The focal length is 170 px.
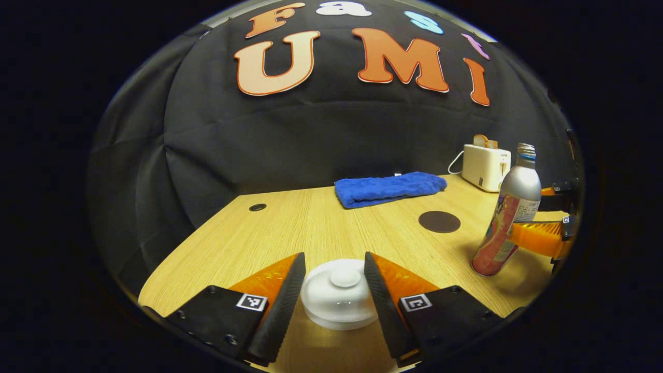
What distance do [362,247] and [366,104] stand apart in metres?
0.477

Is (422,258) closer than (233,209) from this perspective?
Yes

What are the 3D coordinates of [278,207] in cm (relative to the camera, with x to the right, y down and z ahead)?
(-15.8, 5.8, 46.4)

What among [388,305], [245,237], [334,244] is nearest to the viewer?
[388,305]

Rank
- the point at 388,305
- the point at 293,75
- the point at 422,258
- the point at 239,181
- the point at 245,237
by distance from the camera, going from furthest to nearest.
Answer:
the point at 239,181
the point at 293,75
the point at 245,237
the point at 422,258
the point at 388,305

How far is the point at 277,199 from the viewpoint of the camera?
52.6 cm

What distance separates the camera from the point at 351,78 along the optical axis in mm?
422

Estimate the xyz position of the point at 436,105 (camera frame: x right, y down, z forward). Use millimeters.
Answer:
(391, -361, 453)

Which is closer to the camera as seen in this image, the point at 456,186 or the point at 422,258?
the point at 422,258

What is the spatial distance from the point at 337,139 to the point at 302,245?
399 mm

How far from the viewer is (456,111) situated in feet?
1.496

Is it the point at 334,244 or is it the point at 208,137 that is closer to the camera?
the point at 334,244

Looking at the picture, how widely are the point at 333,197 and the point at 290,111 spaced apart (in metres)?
0.345

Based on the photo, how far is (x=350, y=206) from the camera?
0.416 m

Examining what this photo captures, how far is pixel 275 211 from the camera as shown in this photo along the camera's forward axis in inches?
17.58

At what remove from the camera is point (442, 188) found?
44.0 cm

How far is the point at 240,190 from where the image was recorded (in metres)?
0.570

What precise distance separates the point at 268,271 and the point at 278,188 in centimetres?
51.5

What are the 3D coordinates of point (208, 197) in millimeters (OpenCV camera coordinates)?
(-498, 32, 531)

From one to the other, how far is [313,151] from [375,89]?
0.320m

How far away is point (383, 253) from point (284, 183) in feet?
1.487

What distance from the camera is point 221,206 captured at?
567 mm

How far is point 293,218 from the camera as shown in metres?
0.397
